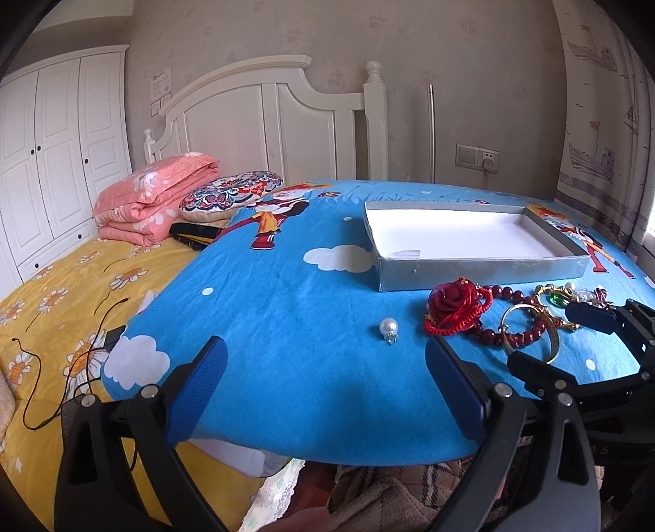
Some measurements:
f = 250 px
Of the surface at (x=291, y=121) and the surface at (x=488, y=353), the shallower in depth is the surface at (x=488, y=353).
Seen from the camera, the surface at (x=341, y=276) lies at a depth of 25.0 centimeters.
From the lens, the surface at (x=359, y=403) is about 13.3 centimeters away.
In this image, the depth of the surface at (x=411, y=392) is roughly 13.5 centimeters.
